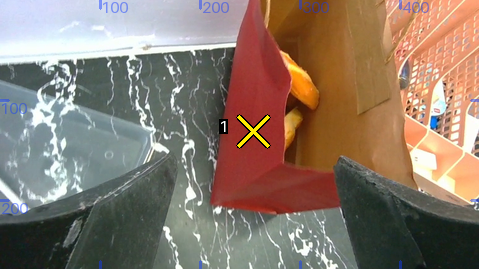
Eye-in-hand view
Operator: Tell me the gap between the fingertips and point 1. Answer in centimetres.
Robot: 10.0
